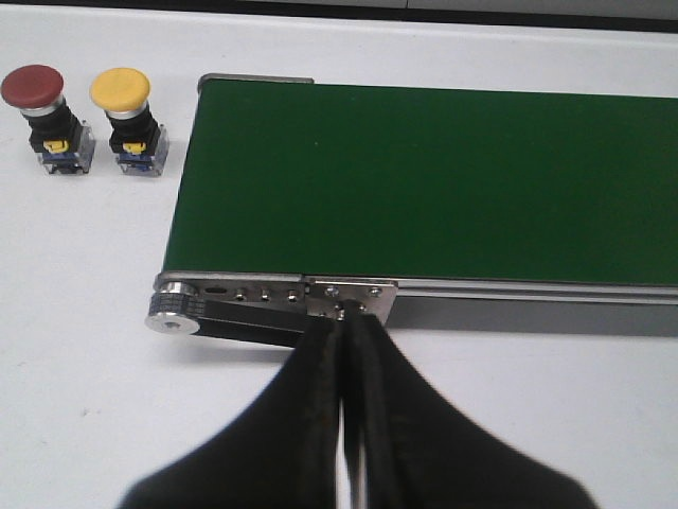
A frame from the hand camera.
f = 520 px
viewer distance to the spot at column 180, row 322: 273 millimetres.
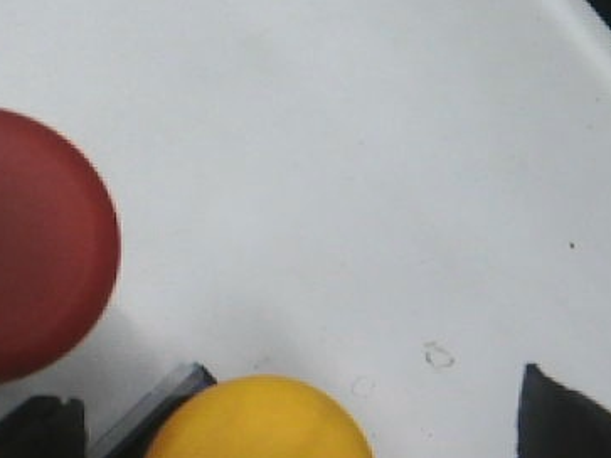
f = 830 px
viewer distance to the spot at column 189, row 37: 210 millimetres.
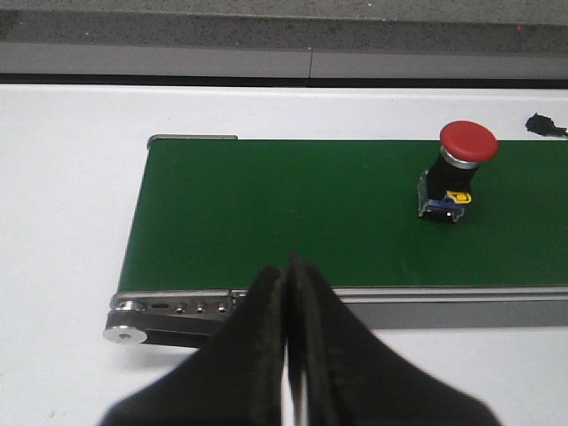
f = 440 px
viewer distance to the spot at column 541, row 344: 361 millimetres.
